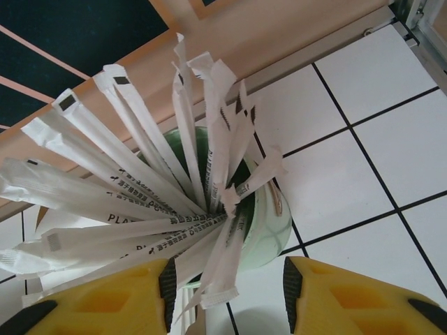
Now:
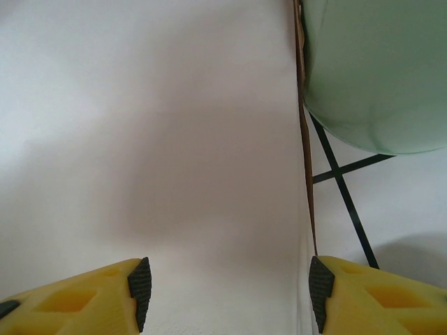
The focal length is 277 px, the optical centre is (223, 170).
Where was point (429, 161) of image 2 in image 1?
[257, 272]
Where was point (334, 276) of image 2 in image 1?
on the gripper
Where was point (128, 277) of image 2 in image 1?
on the gripper
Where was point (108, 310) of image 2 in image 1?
on the gripper
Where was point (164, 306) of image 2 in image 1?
out of view
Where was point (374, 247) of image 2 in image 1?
[233, 314]
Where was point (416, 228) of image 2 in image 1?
[251, 305]
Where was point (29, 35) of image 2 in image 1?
[89, 222]
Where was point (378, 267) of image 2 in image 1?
[235, 324]
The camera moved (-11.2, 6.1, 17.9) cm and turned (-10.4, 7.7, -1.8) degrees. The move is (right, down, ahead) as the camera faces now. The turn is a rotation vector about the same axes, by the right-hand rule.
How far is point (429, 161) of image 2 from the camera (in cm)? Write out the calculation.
In image 1: (257, 272)
Lens distortion: small
Without the rotation = (257, 272) rotated by (10.4, -7.7, 1.8) degrees = (217, 218)
Disparity in x = 217 - 429 = -212 px
Pixels from centre = 217 - 223 = -6 px
Depth = (focal length · move right - pixels from centre · move ahead) / disparity = (277 · (-11.2) - (-6) · 17.9) / (-212) = (-3102.4 - (-107.4)) / (-212) = -2995 / (-212) = 14.1 cm
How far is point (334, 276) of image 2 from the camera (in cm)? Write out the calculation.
In image 1: it moves with the camera, so can't triangulate
Depth ≈ 7.3 cm
